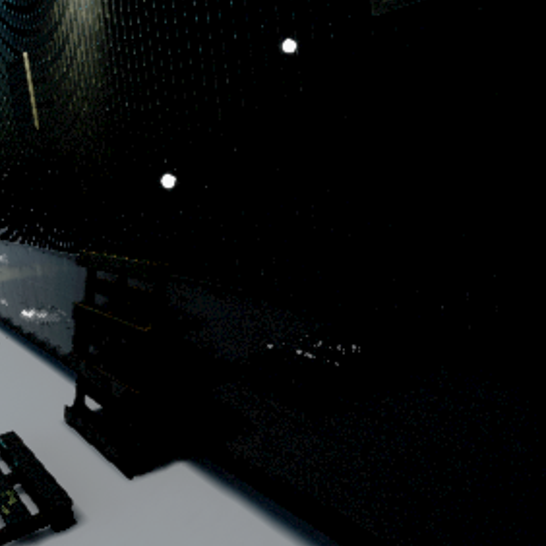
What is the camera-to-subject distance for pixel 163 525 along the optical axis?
494 centimetres

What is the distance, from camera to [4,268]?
1156cm

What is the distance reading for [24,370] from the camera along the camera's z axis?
30.8 ft

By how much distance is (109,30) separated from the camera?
5.88 meters

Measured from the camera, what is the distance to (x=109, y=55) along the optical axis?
19.6 ft
